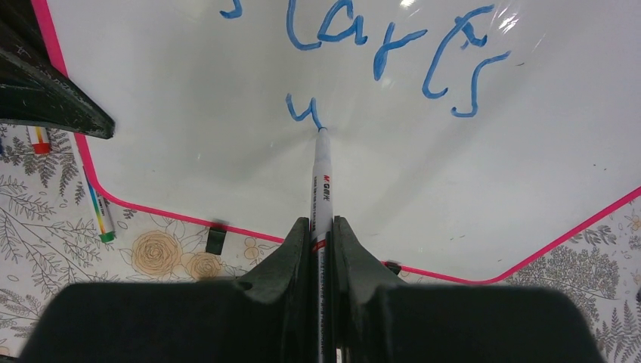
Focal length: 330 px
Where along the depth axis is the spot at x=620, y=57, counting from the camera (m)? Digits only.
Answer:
0.148
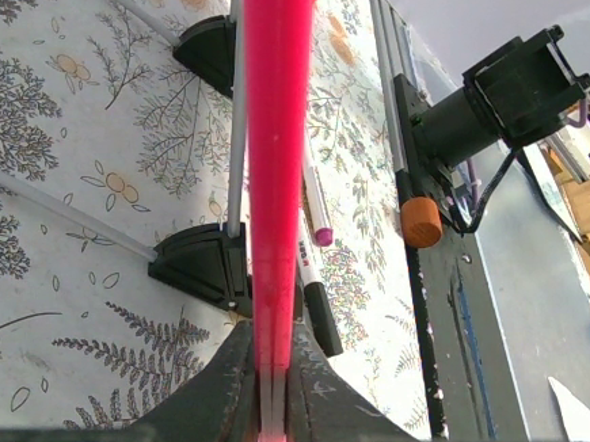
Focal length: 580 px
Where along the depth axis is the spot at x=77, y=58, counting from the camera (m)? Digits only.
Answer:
0.268
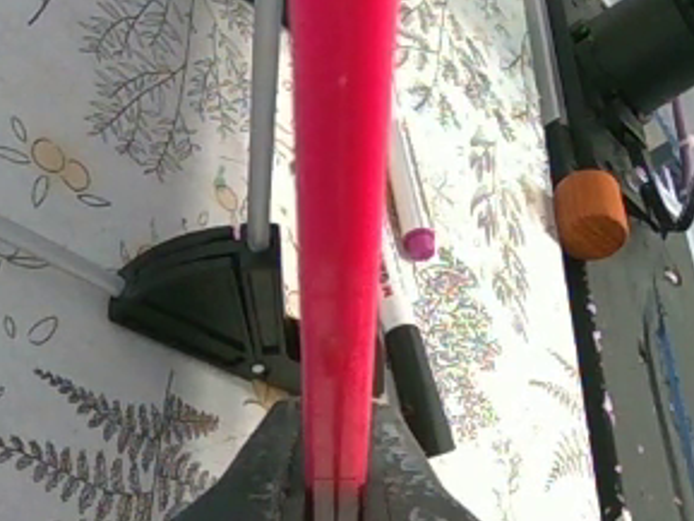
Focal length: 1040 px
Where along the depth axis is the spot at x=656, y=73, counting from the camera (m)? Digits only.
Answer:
0.553
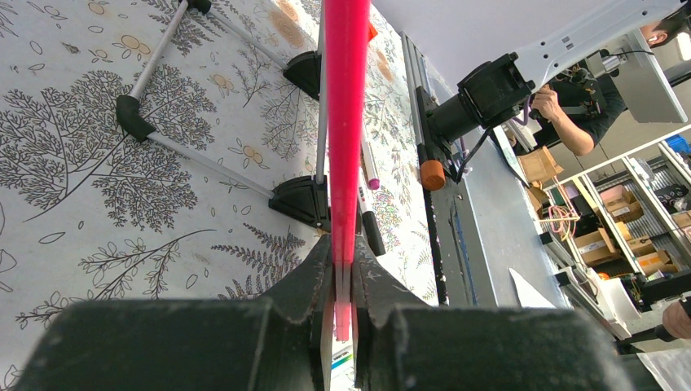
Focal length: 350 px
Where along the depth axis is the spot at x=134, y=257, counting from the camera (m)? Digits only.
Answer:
0.159
